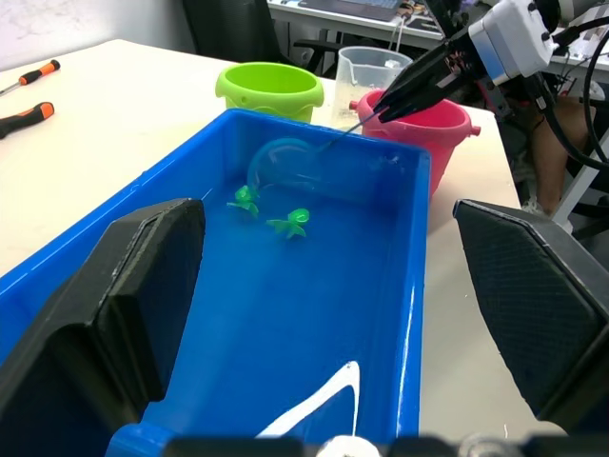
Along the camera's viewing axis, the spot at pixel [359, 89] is 41.5 cm out.
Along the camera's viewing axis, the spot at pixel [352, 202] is 34.4 cm out.
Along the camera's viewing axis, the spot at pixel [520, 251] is 7.0 cm out.
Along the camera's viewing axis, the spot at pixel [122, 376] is 6.0 cm out.
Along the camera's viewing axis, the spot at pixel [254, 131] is 34.2 cm out.
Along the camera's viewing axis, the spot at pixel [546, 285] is 6.3 cm out.
